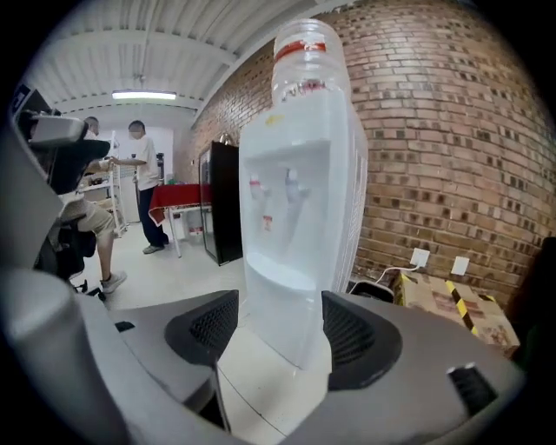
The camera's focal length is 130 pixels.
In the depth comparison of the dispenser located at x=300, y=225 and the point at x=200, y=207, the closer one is the dispenser located at x=300, y=225.
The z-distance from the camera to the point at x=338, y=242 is 20.3 cm.
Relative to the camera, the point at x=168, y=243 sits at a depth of 146.9 cm.
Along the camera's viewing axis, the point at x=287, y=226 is 29.0 cm out.
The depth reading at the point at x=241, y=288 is 82.6 cm.
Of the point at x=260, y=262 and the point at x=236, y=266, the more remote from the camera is the point at x=236, y=266.
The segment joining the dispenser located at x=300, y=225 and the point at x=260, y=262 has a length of 18.0 cm.
